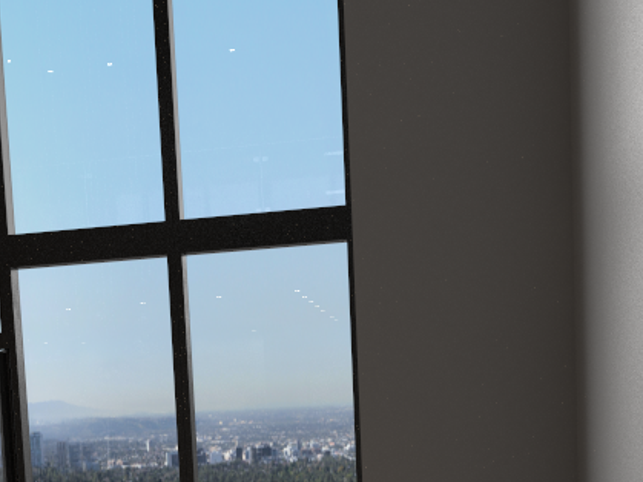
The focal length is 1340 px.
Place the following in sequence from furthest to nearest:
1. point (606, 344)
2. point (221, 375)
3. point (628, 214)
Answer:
point (221, 375) → point (606, 344) → point (628, 214)

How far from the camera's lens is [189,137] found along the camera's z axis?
6.74 m

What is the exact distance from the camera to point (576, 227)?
20.1 ft

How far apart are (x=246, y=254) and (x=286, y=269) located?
21 cm

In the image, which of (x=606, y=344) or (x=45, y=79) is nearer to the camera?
(x=606, y=344)

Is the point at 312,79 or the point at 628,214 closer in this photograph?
the point at 628,214

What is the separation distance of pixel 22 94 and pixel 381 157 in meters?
1.82

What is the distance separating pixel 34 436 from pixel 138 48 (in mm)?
1929

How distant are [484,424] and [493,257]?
740 mm

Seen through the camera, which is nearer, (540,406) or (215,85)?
(540,406)

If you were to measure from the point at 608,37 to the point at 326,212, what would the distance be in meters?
1.84

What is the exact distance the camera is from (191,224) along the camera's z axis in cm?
658

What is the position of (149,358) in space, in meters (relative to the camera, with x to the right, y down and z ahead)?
(-0.83, 0.55, 6.64)

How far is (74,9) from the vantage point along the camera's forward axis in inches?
270

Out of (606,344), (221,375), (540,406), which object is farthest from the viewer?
(221,375)

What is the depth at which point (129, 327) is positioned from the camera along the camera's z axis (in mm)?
6665

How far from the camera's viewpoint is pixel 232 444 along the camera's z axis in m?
6.56

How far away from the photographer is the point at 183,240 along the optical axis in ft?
21.6

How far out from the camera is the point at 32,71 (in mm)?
6836

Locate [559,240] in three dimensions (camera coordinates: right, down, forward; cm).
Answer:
(104, 2, 627)

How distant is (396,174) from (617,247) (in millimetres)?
1717

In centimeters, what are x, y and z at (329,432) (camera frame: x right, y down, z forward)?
(5, 90, 653)

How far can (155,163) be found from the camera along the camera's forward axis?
265 inches
